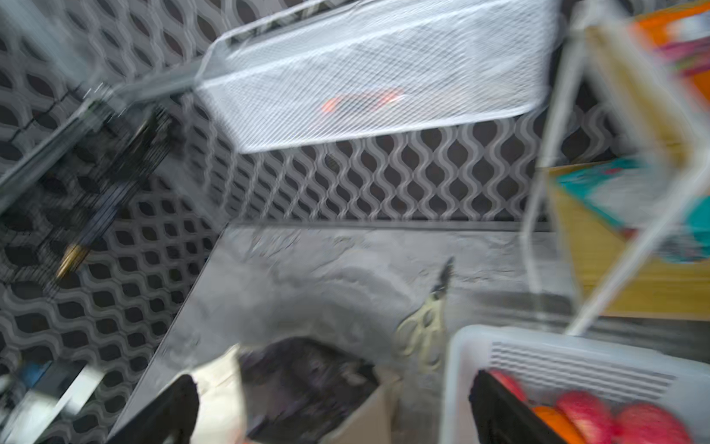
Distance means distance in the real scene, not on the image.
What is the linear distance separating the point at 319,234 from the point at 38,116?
0.569 meters

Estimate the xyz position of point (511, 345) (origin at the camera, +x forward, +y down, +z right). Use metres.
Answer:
(0.370, 0.143, 0.192)

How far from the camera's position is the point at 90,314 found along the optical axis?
0.560 meters

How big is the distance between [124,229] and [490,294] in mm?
767

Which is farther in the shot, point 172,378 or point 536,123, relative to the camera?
point 172,378

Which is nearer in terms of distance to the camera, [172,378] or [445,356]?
[445,356]

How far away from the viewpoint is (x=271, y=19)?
0.419 metres

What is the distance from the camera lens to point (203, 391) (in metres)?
0.276

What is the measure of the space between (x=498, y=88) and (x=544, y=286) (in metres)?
0.339

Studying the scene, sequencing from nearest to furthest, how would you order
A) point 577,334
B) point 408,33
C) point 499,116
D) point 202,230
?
point 408,33
point 499,116
point 577,334
point 202,230

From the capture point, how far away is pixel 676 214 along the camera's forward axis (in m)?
0.191

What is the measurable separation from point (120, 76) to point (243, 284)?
478 millimetres

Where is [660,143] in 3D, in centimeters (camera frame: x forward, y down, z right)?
(20.4, -4.8, 19.9)

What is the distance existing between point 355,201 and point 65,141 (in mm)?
577

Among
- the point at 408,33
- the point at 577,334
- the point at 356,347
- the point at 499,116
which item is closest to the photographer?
the point at 408,33

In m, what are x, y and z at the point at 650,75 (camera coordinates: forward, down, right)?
(0.207, -0.091, 0.195)

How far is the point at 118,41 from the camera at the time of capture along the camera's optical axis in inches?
19.56

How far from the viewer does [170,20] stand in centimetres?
45.6

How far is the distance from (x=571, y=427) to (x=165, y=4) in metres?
0.764

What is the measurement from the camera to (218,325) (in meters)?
0.628

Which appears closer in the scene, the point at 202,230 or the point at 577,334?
the point at 577,334

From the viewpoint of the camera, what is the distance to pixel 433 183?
1.916 ft

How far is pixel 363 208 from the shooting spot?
68.5cm
